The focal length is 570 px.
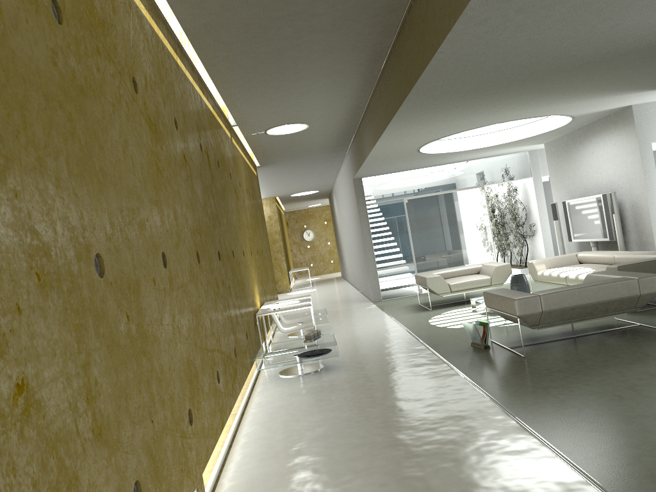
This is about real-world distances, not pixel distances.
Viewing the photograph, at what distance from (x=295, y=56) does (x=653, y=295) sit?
4232 mm

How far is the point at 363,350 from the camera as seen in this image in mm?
7132

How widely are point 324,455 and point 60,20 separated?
296 centimetres

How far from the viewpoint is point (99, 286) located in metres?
2.17

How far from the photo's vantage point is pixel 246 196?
29.1 feet

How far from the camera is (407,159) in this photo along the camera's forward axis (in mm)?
10537

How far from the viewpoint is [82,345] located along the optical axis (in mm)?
1926

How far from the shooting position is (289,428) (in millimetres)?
4502

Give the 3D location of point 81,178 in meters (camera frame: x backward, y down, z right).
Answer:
(-2.16, -0.26, -0.94)

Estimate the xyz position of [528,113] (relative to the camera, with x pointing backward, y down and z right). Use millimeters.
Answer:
(-7692, -1800, 2711)

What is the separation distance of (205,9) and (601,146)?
753 cm

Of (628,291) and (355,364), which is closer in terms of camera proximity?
(628,291)

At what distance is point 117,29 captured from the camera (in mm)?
3029

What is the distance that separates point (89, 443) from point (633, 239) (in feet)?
29.9

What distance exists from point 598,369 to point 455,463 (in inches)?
80.0

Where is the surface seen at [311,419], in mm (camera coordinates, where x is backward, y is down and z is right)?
(-4626, 1416, -133)

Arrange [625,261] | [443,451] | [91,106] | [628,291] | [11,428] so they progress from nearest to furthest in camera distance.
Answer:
[11,428] < [91,106] < [443,451] < [628,291] < [625,261]

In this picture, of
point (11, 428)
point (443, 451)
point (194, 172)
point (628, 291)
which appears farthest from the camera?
point (628, 291)

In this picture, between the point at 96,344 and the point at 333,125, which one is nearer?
the point at 96,344

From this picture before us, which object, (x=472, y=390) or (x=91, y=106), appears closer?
(x=91, y=106)

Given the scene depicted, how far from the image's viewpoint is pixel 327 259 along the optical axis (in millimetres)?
27367

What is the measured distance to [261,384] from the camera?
623cm

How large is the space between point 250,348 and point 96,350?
4.33 metres
